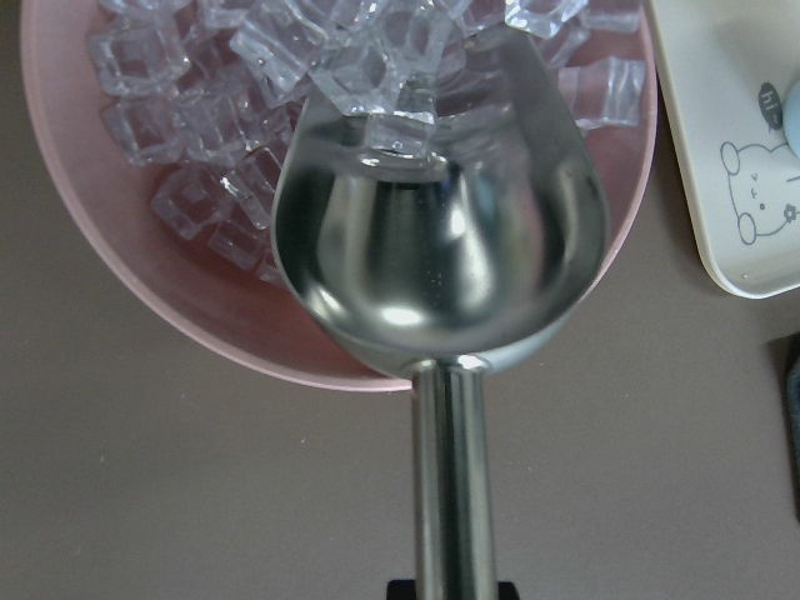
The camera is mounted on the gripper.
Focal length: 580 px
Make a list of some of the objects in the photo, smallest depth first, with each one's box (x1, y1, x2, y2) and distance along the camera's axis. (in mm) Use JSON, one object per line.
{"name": "clear ice cube", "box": [365, 81, 436, 158], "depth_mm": 147}
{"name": "clear ice cube", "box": [310, 29, 409, 115], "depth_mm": 153}
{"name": "clear ice cube", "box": [88, 16, 190, 96], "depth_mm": 190}
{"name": "pink bowl", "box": [21, 0, 656, 391], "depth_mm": 194}
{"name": "clear ice cube", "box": [101, 96, 184, 166], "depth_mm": 199}
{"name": "clear ice cube", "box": [558, 56, 646, 130], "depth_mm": 216}
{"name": "white tray", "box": [648, 0, 800, 298], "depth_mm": 332}

